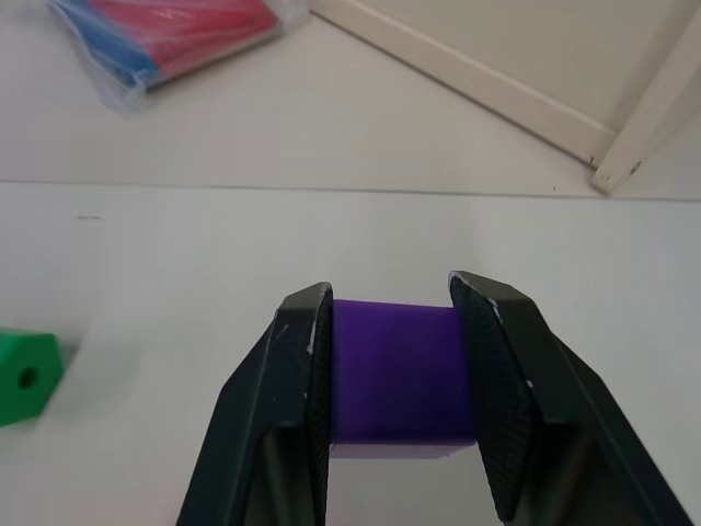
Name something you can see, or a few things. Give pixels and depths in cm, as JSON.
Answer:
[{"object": "purple block", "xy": [400, 373], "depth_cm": 8.4}]

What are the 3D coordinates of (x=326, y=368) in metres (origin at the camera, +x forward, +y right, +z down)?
(0.077, -0.004, 0.020)

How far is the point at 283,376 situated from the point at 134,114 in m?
0.246

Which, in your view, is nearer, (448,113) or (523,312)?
(523,312)

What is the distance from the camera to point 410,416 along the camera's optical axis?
8.0 centimetres

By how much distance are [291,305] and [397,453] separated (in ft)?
0.131

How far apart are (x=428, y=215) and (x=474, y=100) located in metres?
0.106

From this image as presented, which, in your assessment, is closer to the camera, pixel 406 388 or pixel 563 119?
pixel 406 388

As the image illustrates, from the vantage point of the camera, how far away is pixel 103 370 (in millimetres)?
159

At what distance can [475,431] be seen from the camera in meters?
0.079

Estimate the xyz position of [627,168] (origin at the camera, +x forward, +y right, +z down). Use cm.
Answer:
(21.0, 13.7, -4.5)

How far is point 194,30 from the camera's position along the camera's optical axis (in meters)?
0.270

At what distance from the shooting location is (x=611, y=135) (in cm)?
21.6

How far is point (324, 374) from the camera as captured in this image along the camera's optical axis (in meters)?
0.074

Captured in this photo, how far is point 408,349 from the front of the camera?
86 millimetres

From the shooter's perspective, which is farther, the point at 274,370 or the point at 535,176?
the point at 535,176

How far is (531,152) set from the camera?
0.802ft

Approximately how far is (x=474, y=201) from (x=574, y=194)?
0.055m
